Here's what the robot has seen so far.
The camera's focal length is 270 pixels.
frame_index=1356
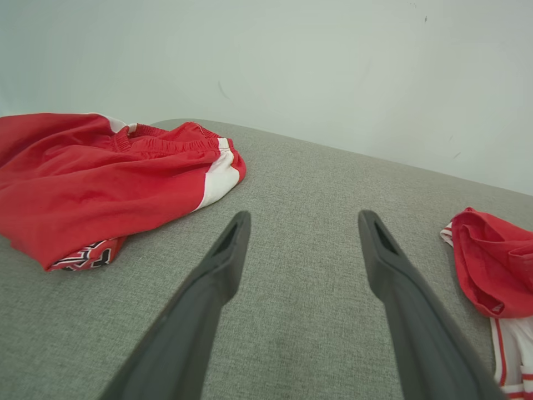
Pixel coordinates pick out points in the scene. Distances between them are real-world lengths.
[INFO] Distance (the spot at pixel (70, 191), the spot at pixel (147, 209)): 5.4 centimeters
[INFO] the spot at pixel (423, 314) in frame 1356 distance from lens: 6.3 centimeters
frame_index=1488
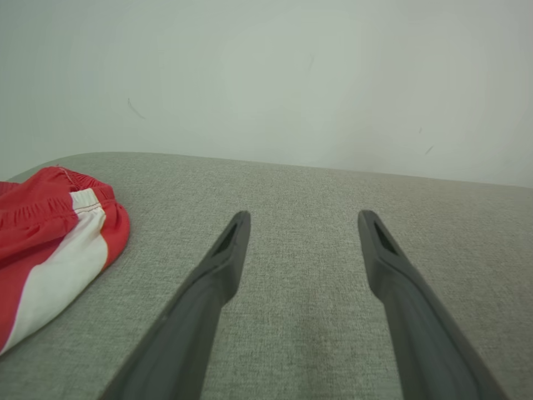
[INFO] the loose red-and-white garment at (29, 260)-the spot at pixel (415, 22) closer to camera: the loose red-and-white garment at (29, 260)
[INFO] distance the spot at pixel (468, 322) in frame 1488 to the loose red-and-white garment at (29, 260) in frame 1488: 25.7 centimeters
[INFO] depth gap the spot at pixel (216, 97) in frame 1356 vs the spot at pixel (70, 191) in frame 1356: 40.5 centimeters
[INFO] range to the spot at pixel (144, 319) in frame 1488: 15.2 centimeters
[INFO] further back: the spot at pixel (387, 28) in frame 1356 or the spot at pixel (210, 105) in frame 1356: the spot at pixel (210, 105) in frame 1356
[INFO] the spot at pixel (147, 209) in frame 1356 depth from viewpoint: 21.9 centimeters
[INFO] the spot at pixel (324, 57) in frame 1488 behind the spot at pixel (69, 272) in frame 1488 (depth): 26.3 centimeters
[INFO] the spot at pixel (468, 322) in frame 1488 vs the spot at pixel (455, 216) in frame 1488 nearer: the spot at pixel (468, 322) in frame 1488
